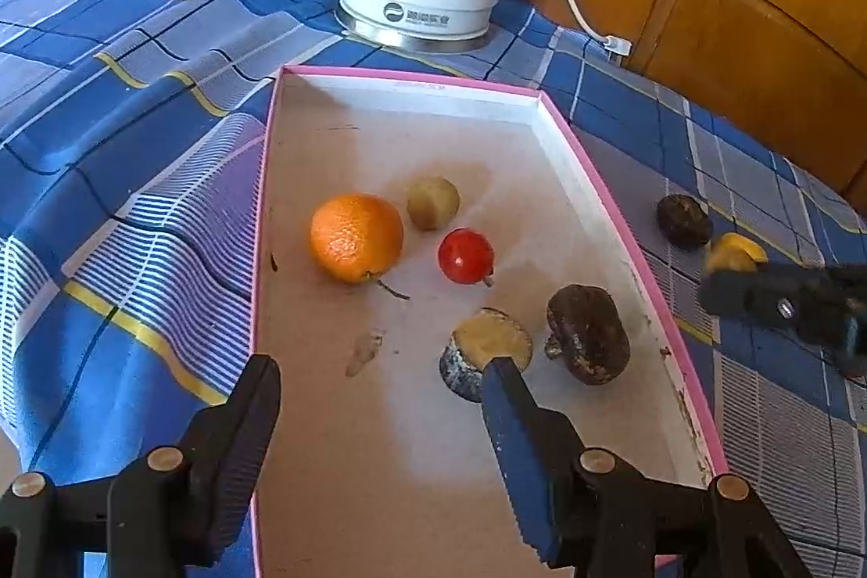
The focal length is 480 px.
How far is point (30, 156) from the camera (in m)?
0.24
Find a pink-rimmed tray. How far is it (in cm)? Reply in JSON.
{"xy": [384, 525], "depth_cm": 15.2}
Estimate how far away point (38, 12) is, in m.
0.41
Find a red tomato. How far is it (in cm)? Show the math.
Location: (467, 256)
Endpoints: (465, 227), (465, 284)
Apparent size = 284 - 227 = 57 px
Real size: about 2.6 cm
Distance = focal length * real size / apparent size = 480 * 2.6 / 57 = 21.9 cm
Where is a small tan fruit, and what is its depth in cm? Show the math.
Location: (431, 197)
Endpoints: (406, 203), (460, 203)
Apparent size = 460 - 406 = 54 px
Real size: about 2.7 cm
Distance = focal length * real size / apparent size = 480 * 2.7 / 54 = 24.0 cm
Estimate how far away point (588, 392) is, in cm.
20.0
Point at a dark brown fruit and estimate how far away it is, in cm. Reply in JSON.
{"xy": [588, 338], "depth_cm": 18.0}
